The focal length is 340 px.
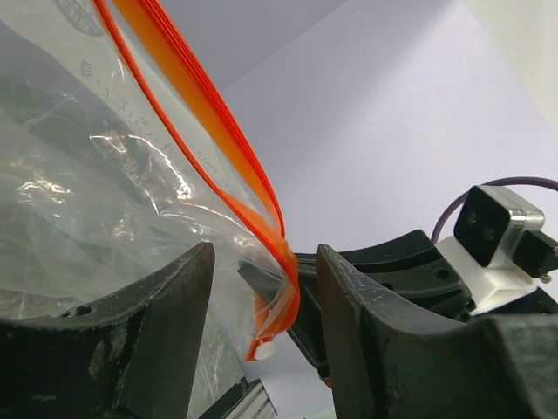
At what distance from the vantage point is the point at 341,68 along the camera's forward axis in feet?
2.73

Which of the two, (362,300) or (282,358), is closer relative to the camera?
(362,300)

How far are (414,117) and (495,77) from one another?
0.18 m

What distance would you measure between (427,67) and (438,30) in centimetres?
8.8

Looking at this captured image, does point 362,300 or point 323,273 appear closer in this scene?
point 362,300

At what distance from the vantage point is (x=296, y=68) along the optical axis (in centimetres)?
87.0

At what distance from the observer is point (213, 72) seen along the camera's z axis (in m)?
0.86

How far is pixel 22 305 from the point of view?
43.0 cm

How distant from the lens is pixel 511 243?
196mm

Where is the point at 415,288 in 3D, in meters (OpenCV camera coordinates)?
(0.076, 0.042, 0.187)

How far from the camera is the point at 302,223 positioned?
83.2 centimetres

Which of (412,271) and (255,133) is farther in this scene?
(255,133)

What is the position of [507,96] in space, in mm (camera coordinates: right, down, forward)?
(485, -243, 712)

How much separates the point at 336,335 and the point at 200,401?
2.028 ft

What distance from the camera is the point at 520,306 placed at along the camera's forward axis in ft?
0.76

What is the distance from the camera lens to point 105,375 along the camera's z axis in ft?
0.21
